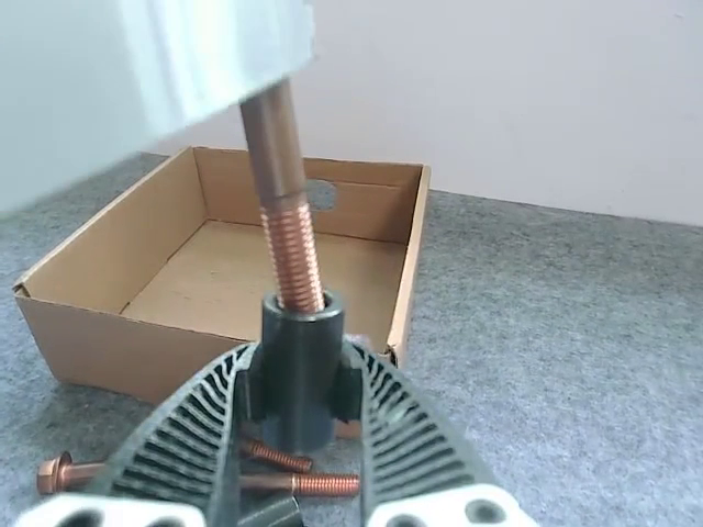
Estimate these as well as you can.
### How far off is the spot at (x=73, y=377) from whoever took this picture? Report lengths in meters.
Approximately 0.263 meters.

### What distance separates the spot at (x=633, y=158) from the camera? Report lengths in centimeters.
Approximately 39.8 centimeters.

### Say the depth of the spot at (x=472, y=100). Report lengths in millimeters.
Approximately 403 millimeters.

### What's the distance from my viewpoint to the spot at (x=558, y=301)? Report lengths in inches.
Approximately 13.0 inches.

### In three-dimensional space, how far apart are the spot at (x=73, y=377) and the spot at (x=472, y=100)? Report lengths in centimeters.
Approximately 34.0 centimeters.

